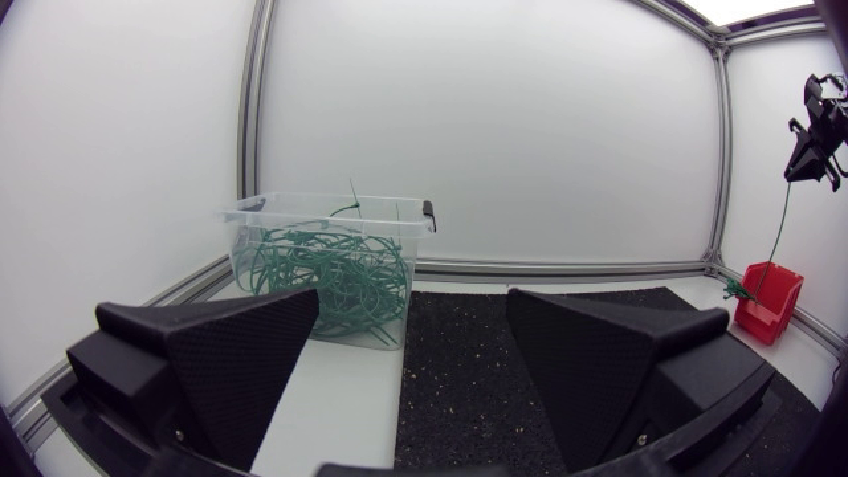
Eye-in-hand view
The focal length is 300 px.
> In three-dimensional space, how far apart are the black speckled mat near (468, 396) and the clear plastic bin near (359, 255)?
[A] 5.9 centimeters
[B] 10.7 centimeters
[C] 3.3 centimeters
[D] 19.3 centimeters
D
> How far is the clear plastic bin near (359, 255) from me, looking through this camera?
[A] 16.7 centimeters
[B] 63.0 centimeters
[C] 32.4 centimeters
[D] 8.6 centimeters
C
